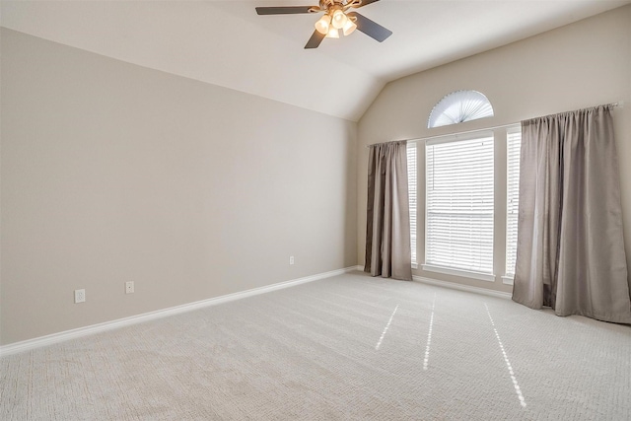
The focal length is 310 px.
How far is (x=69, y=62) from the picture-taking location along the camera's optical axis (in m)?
2.73

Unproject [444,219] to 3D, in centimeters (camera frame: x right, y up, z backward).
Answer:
(188, -13, -446)

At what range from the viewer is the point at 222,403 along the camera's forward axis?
5.99 ft

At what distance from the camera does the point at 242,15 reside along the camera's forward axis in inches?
123

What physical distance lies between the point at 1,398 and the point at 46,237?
1.26 meters

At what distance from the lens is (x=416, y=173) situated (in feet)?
15.5

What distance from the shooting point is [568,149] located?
3.24 meters

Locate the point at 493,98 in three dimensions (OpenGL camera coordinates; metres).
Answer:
(2.28, 1.44, -3.91)

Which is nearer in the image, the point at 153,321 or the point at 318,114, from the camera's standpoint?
the point at 153,321

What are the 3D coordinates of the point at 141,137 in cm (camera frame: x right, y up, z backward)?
(-178, 75, -313)

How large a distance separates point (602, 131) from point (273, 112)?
3.73 m

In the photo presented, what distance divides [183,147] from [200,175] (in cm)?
36

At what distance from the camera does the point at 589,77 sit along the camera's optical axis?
325cm

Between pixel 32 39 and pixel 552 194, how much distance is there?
5.17 metres

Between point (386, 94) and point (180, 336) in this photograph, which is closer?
point (180, 336)

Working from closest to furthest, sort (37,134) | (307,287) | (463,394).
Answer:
(463,394) → (37,134) → (307,287)

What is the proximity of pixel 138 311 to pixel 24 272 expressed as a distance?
0.99 m

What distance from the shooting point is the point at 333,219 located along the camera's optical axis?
16.9 feet

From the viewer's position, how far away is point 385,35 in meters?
2.67

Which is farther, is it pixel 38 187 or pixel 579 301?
pixel 579 301

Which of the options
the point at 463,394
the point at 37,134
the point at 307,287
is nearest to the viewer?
the point at 463,394

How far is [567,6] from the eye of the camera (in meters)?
3.03

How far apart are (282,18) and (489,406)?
3.69 m
